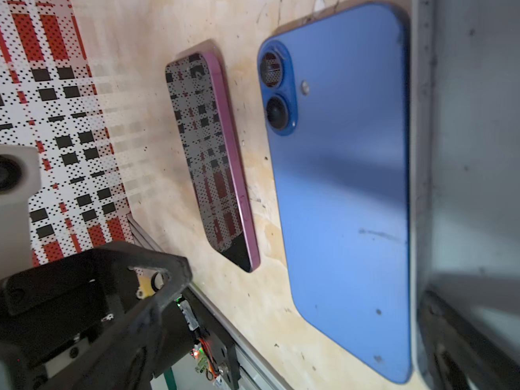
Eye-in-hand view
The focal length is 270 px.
[request] In the camera view, does sliding the dark phone @ 213,159 away from the blue phone @ 340,184 mean moving it left or right?
[reply] left
[request] Suppose the dark phone @ 213,159 leans over sideways onto the blue phone @ 340,184. Which side of the dark phone @ 213,159 should be propped, right or left, camera's view?
[reply] right
